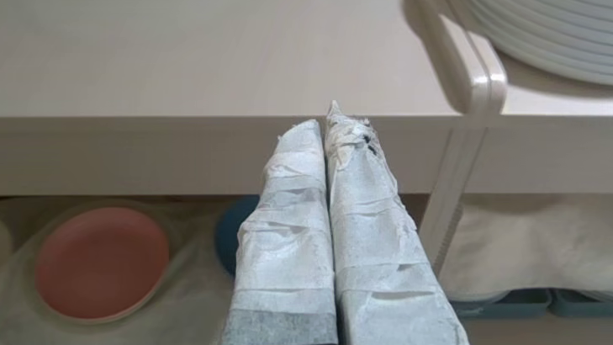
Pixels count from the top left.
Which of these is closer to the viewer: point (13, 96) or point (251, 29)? point (13, 96)
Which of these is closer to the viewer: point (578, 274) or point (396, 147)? point (396, 147)
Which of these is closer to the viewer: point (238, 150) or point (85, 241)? point (238, 150)
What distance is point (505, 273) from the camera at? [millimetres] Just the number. 756
